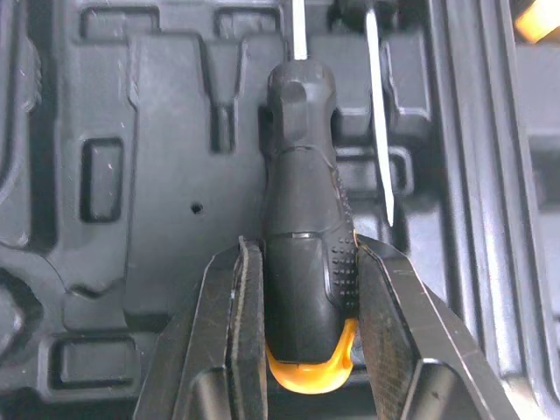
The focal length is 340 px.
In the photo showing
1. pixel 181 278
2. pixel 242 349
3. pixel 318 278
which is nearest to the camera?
pixel 242 349

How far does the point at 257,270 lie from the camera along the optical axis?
0.244 ft

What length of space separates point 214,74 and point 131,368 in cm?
9.9

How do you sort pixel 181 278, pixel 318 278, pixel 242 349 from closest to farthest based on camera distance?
pixel 242 349 → pixel 318 278 → pixel 181 278

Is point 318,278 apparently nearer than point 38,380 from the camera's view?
Yes

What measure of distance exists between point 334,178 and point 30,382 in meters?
0.111

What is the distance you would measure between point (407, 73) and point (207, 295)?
0.096 metres

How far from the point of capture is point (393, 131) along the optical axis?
0.114 m

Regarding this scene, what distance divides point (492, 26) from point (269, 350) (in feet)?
0.392

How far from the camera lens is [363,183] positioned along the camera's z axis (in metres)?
0.115

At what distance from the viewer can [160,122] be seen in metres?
0.108

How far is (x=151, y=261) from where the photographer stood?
0.335ft

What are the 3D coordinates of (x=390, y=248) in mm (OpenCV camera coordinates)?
(26, 9, 81)

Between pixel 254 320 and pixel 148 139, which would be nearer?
pixel 254 320

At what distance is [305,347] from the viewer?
0.078 m

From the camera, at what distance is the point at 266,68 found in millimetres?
113

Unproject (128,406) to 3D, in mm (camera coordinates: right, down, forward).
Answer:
(-47, 60, 104)

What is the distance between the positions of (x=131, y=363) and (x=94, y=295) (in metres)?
0.025

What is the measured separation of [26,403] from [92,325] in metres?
0.028

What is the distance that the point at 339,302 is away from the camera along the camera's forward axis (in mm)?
80

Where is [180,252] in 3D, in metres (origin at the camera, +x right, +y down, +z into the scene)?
(-0.030, 0.012, 0.103)

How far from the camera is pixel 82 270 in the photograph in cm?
11.0
